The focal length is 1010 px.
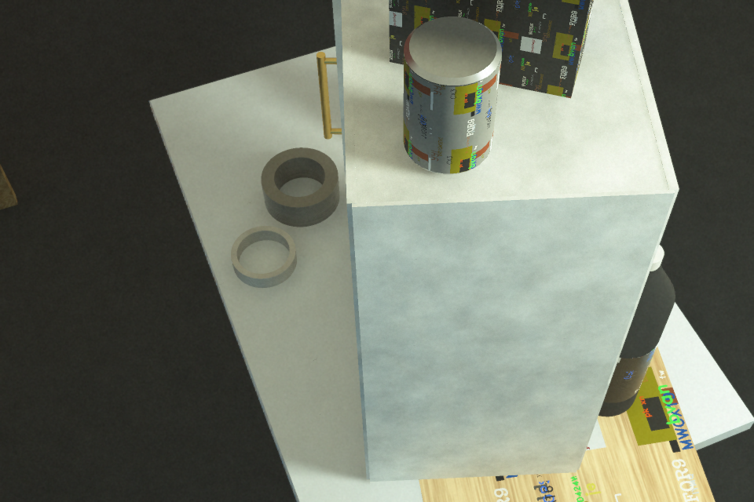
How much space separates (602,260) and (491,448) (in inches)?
15.49

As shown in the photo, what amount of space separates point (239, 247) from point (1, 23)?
1.65 meters

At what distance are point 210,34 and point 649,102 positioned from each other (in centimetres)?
201.6

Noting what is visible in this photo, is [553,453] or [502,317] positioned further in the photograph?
[553,453]

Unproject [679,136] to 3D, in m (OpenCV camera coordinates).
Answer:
(0.739, -0.281, 2.473)

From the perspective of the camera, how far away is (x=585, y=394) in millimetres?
1101

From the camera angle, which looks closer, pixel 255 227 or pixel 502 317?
pixel 502 317

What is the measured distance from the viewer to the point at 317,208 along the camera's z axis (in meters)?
1.48

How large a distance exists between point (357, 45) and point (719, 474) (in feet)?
4.58

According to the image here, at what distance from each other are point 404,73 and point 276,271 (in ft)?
2.30

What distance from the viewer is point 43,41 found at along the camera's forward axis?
8.896ft

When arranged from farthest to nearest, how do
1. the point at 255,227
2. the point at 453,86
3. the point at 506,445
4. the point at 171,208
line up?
the point at 171,208, the point at 255,227, the point at 506,445, the point at 453,86

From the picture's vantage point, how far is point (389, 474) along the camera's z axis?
4.131 feet

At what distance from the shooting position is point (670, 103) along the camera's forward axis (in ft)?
8.32

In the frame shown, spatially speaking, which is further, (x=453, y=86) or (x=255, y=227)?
(x=255, y=227)

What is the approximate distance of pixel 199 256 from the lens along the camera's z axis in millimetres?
2294

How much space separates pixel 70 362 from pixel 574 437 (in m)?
1.30

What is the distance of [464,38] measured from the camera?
2.511 feet

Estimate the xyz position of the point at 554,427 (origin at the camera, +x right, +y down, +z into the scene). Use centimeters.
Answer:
(20.5, 20.3, 116.5)

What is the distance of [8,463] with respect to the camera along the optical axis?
201.2cm

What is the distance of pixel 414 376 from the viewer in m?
1.05

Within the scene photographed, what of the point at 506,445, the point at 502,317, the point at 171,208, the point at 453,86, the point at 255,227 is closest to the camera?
the point at 453,86

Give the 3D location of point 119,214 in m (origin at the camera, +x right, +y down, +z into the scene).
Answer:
(-0.601, -0.085, 2.367)
